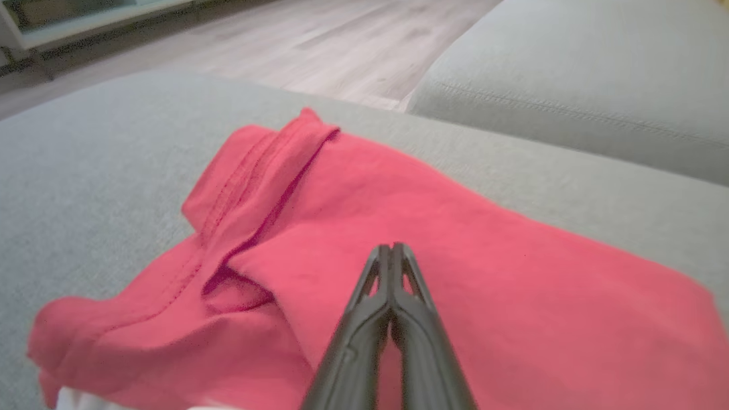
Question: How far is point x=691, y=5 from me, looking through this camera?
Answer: Its depth is about 66.5 centimeters.

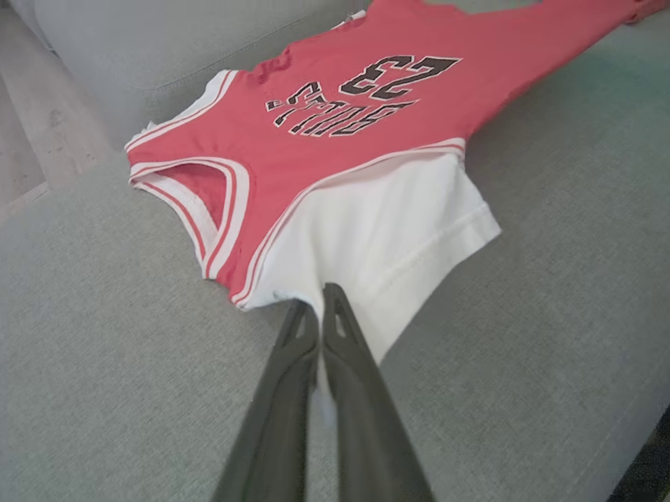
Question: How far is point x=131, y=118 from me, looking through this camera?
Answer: Its depth is about 56.3 centimeters.

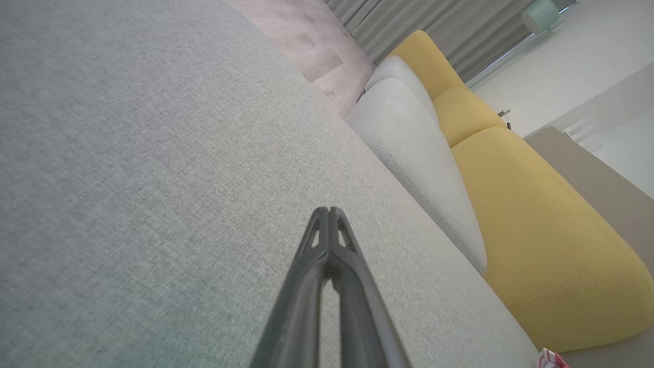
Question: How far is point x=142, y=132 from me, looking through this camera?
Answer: Its depth is about 13.8 centimeters.

